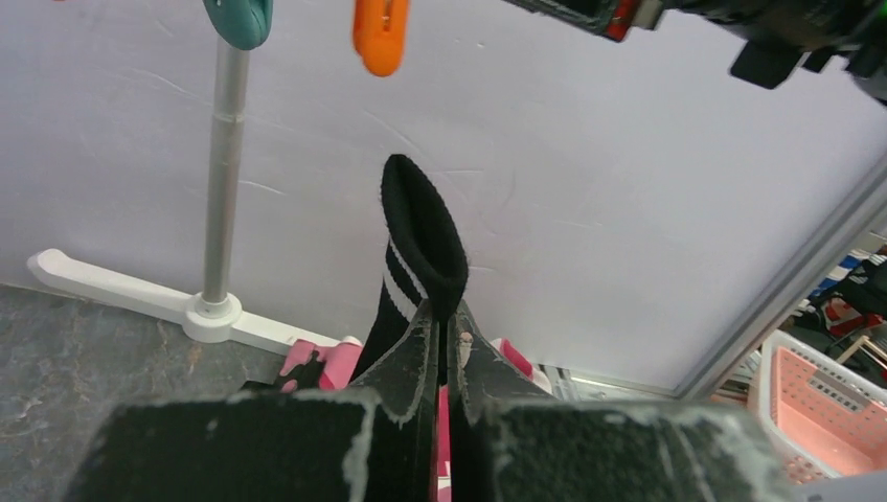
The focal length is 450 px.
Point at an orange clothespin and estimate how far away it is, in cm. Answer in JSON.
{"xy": [377, 41], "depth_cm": 13.5}
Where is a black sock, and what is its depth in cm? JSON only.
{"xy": [426, 264], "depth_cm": 13.1}
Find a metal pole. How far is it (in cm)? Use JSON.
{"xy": [229, 164], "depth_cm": 38.3}
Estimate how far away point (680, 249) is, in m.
0.560
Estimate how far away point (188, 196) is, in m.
0.463
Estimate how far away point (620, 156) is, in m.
0.484
